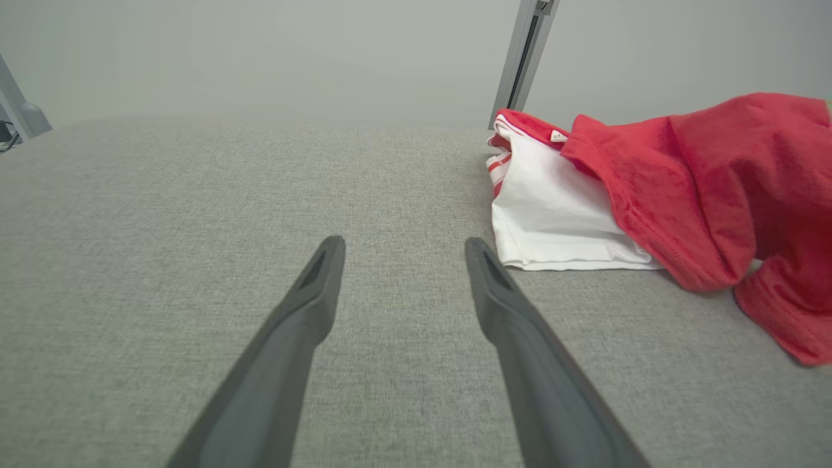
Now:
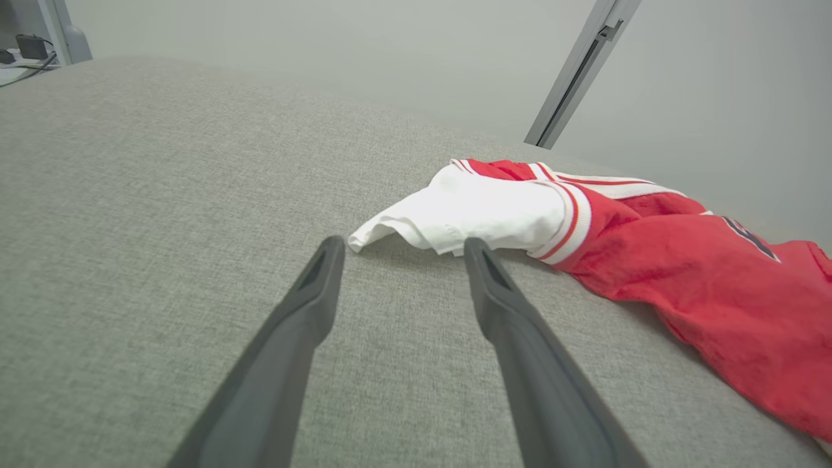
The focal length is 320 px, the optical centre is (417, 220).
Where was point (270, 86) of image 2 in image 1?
[217, 124]
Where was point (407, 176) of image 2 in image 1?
[357, 184]
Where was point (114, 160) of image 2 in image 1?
[66, 226]
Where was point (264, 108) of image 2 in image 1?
[212, 147]
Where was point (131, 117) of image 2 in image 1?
[81, 181]
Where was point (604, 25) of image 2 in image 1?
[539, 2]
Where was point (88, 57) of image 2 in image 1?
[46, 130]
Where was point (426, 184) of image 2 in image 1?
[376, 188]
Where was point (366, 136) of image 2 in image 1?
[315, 153]
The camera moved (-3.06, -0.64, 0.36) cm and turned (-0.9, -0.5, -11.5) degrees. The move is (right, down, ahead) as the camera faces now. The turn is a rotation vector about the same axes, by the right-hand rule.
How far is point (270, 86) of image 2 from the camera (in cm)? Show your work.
In image 1: (217, 124)
Lens distortion: small
Without the rotation = (217, 124) rotated by (0.9, 0.5, 11.5) degrees = (243, 81)
Disparity in x = 243 − 270 = -27 px
Pixels from centre = 243 − 417 = -174 px
Depth = (focal length × move right − pixels from centre × move ahead) ÷ disparity = (320 × (-3.06) − (-174) × 0.36) ÷ (-27) = (-979.2 − (-62.64)) ÷ (-27) = -916.56 ÷ (-27) = 33.9 cm
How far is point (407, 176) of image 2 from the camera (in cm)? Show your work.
In image 1: (357, 184)
Lens distortion: small
Without the rotation = (357, 184) rotated by (0.9, 0.5, 11.5) degrees = (369, 168)
Disparity in x = 369 − 407 = -38 px
Pixels from centre = 369 − 417 = -48 px
Depth = (focal length × move right − pixels from centre × move ahead) ÷ disparity = (320 × (-3.06) − (-48) × 0.36) ÷ (-38) = (-979.2 − (-17.28)) ÷ (-38) = -961.92 ÷ (-38) = 25.3 cm
